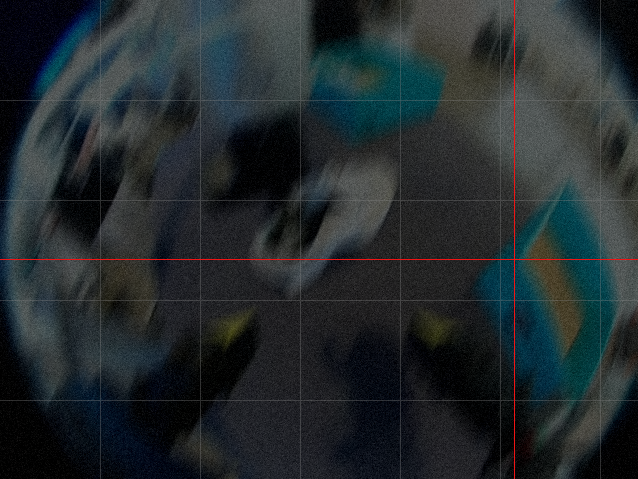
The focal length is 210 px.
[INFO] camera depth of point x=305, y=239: 33.3 centimetres.
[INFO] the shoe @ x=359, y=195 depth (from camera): 30.7 centimetres.
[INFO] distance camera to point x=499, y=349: 26.5 centimetres.
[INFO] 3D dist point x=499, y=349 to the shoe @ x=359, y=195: 38.9 centimetres.
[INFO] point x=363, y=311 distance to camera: 33.3 centimetres.
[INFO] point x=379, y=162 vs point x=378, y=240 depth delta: 6.5 centimetres.
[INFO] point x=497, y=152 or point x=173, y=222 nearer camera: Point x=173, y=222.
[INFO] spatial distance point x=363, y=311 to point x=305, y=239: 15.2 centimetres.
